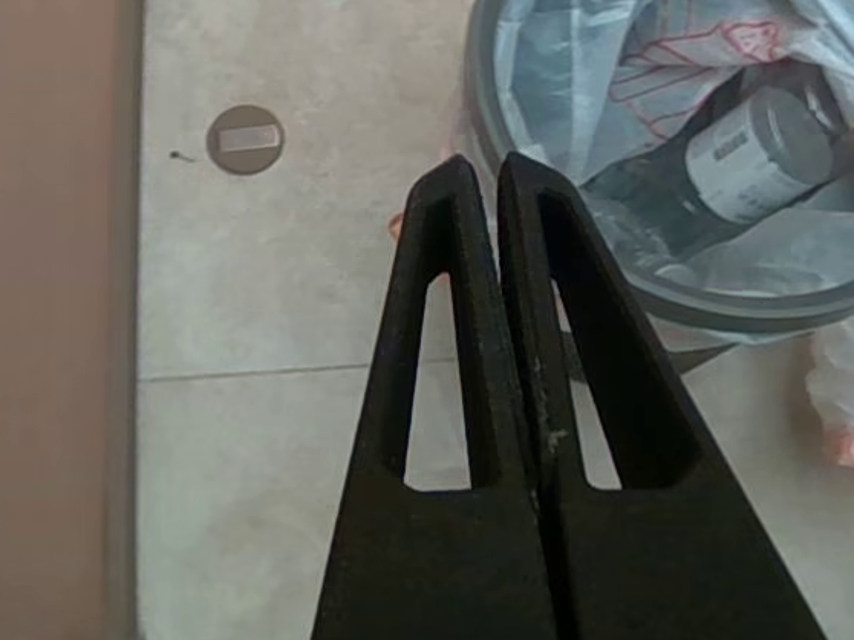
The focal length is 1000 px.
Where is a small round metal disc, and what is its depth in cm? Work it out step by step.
Location: (247, 140)
Endpoints: (205, 140), (283, 140)
Apparent span = 283 - 205 = 78 px
Actual span: about 5.9 cm
Distance = focal length * actual span / apparent span = 1000 * 5.9 / 78 = 75.6 cm
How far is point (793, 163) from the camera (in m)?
0.554
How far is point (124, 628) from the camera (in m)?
0.614
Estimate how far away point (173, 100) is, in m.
0.773
